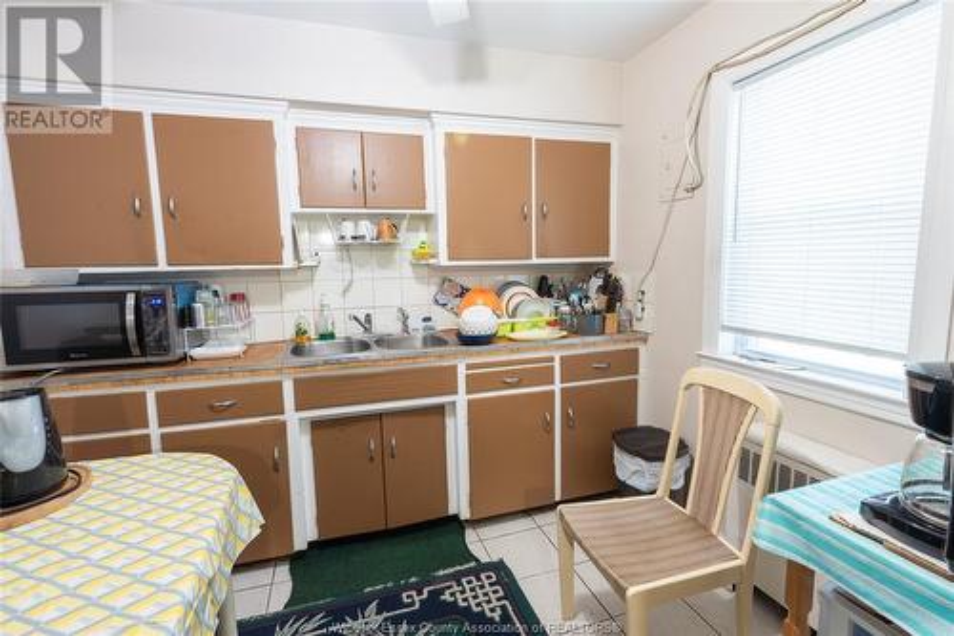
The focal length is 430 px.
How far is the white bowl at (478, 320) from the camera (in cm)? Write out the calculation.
Opposite edges: (457, 321), (499, 321)
Real span ~ 21.6 cm
Apparent span = 499 - 457 = 42 px
Depth = focal length * real span / apparent span = 430 * 21.6 / 42 = 221.1 cm
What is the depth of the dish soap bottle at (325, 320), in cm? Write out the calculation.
Opposite edges: (322, 296), (326, 339)
Real span ~ 24.3 cm
Apparent span = sqrt((326 - 322)**2 + (339 - 296)**2) = 43 px
Depth = focal length * real span / apparent span = 430 * 24.3 / 43 = 243.0 cm
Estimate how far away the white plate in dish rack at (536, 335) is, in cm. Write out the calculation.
Opposite edges: (507, 337), (567, 331)
Real span ~ 32.8 cm
Apparent span = sqrt((567 - 507)**2 + (337 - 331)**2) = 60 px
Depth = focal length * real span / apparent span = 430 * 32.8 / 60 = 235.1 cm
